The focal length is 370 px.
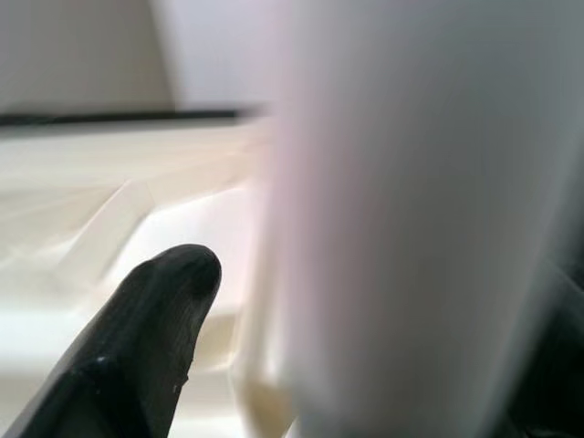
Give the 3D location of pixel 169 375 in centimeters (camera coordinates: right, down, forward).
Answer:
(-2.2, 2.9, 6.6)

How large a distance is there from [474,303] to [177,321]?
54 millimetres

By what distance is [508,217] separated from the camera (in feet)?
0.197

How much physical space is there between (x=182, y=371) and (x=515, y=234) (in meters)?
0.065

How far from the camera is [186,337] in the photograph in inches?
2.90

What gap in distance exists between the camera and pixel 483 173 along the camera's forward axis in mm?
59

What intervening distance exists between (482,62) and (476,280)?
35 millimetres

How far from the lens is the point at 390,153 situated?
68 millimetres

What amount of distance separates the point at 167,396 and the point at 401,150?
60mm

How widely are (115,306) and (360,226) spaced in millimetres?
49

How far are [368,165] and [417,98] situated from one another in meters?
0.016

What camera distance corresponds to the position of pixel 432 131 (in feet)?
0.199

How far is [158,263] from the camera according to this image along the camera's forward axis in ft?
0.276

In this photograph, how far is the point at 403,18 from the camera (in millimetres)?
65

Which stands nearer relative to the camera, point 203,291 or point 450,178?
point 450,178

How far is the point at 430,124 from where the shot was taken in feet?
0.199

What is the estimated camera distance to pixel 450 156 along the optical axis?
0.060 metres

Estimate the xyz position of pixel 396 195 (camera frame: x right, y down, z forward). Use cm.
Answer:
(1.9, -0.3, 6.6)

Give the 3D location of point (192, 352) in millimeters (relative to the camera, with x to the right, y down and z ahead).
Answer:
(-21, 28, 76)
